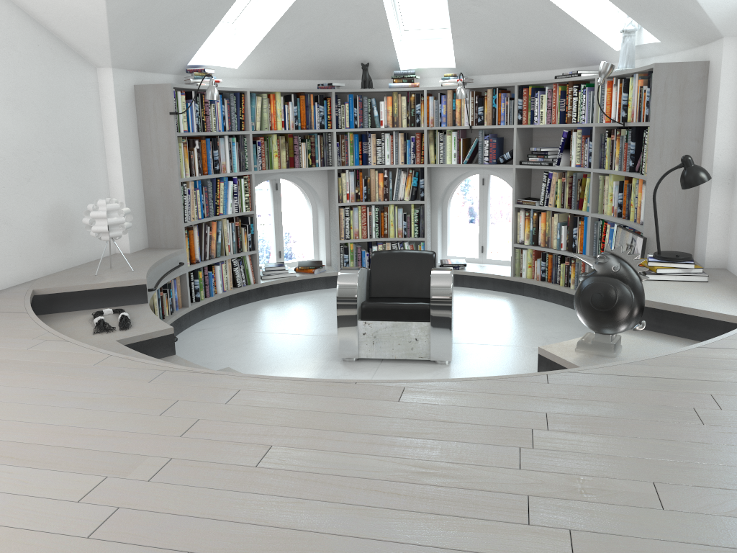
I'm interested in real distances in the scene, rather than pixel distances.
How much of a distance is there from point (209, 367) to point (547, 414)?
9.84 feet

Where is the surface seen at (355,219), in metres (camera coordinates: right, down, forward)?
(-0.13, -0.39, 6.74)

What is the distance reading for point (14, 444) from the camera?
2048mm

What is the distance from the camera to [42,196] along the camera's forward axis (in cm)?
445

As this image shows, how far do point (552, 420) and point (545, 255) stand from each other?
4175mm

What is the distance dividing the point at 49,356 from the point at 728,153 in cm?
411

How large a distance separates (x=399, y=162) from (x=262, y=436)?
4.94 meters

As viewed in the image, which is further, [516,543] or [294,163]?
[294,163]

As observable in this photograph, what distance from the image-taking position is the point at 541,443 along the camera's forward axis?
1976 millimetres

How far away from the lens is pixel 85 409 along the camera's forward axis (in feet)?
7.54

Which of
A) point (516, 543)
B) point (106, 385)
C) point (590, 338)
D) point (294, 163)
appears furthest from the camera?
point (294, 163)

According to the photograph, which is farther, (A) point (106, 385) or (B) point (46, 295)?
(B) point (46, 295)

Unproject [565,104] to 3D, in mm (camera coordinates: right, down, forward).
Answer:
(1755, -1367, 5690)

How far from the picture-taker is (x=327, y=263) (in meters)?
7.09

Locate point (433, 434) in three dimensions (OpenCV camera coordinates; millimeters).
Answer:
(209, 569, 2051)

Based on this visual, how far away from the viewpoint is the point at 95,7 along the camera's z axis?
415 cm

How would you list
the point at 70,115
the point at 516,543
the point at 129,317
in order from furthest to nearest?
the point at 70,115
the point at 129,317
the point at 516,543

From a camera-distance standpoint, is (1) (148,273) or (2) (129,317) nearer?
(2) (129,317)

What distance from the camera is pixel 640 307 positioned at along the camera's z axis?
3087 millimetres

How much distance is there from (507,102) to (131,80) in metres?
3.39

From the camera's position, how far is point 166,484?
5.90 feet

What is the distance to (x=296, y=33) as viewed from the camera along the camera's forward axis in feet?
19.5

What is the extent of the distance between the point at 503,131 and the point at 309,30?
217 cm
